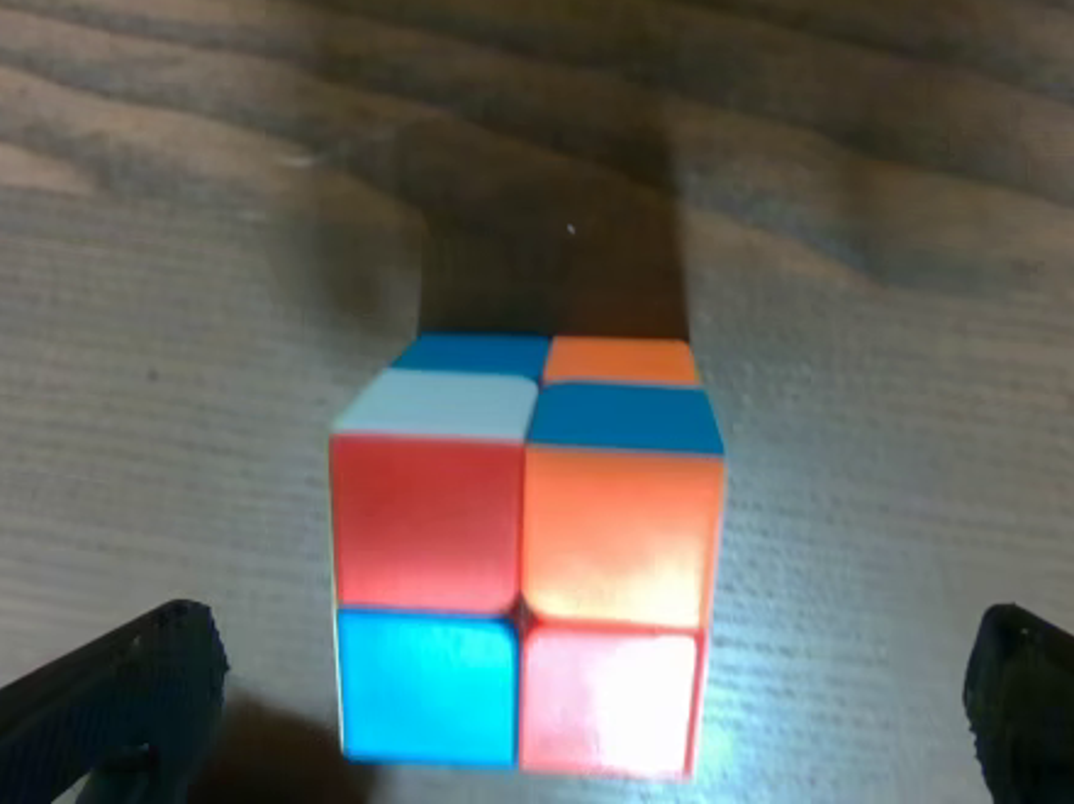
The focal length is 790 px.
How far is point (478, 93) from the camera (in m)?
0.132
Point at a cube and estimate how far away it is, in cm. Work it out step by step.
Pixel: (524, 449)
Endpoints: (334, 549), (714, 559)
Apparent size = √((714 − 334)² + (559 − 549)²) = 380 px
True size ≈ 4.7 cm
Depth = focal length × true size ÷ apparent size = 790 × 4.7 ÷ 380 = 9.8 cm
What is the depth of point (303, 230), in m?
0.139
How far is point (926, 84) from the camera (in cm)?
12.9
